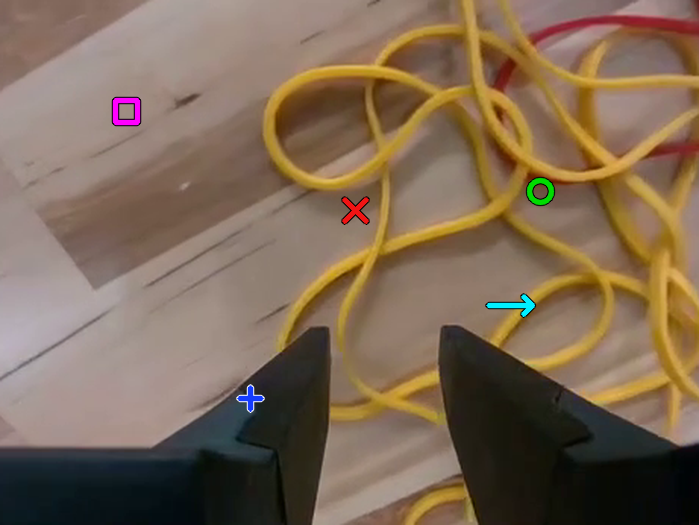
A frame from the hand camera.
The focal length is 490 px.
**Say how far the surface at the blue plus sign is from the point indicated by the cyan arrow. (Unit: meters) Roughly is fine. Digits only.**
0.07

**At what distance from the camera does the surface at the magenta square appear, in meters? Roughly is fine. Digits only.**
0.10

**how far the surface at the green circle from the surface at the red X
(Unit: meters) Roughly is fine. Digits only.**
0.04

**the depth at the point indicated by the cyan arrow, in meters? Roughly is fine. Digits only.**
0.12

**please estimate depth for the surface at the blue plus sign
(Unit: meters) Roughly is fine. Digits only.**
0.07

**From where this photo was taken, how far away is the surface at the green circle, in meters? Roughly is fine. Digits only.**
0.11

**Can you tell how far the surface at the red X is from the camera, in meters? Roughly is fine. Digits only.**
0.11

